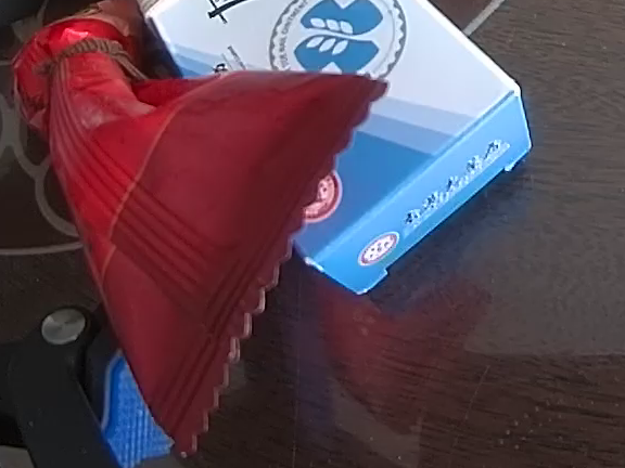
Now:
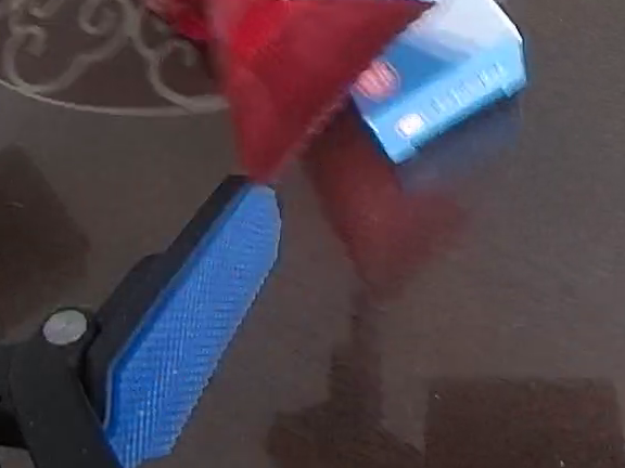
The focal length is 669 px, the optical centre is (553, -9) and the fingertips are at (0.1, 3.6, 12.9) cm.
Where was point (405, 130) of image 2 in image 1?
[370, 258]
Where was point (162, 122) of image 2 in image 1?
[57, 264]
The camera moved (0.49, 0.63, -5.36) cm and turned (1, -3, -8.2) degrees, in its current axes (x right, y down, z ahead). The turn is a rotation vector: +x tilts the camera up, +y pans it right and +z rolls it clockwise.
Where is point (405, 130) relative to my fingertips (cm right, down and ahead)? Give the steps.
In image 1: (370, 258)
Lens distortion: too large to triangulate
Estimated depth ≈ 14.4 cm
Right of the camera ≈ -3.3 cm
Down from the camera ≈ 3.1 cm
From the fingertips = (right, down, depth) - fingertips = (-3.3, 3.1, 14.4) - (0.1, 3.6, 12.9) = (-3.4, -0.5, 1.5) cm
Is that point where the fingertips would close? no
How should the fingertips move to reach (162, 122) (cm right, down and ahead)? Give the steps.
In image 1: (57, 264)
Lens distortion: too large to triangulate
Estimated depth ≈ 15.9 cm
Right of the camera ≈ -10.7 cm
Down from the camera ≈ 3.6 cm
From the fingertips = (right, down, depth) - fingertips = (-10.7, 3.6, 15.9) - (0.1, 3.6, 12.9) = (-10.8, 0.0, 3.0) cm
Is that point where the fingertips would close? no
